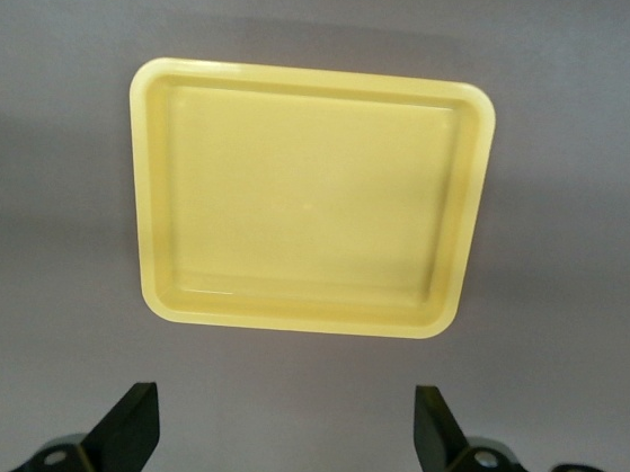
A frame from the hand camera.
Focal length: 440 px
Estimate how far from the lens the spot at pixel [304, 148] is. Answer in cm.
43.3 cm.

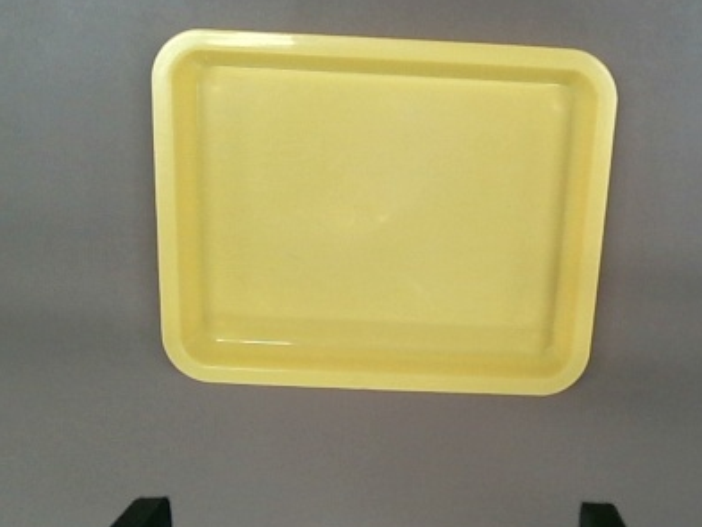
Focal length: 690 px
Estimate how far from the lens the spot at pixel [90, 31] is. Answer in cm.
53.3 cm.

